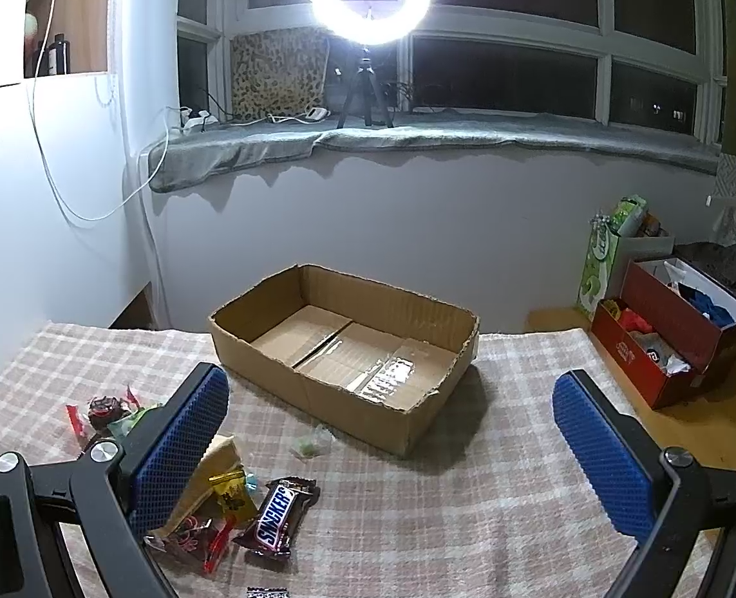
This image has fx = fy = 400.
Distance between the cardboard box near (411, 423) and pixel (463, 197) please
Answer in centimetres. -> 62.5
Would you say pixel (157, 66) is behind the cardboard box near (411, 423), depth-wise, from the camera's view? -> yes
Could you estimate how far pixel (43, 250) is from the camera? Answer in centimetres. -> 51.3
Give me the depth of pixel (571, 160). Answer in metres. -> 0.769
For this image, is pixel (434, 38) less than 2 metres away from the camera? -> yes
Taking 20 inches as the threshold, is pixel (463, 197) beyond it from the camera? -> yes
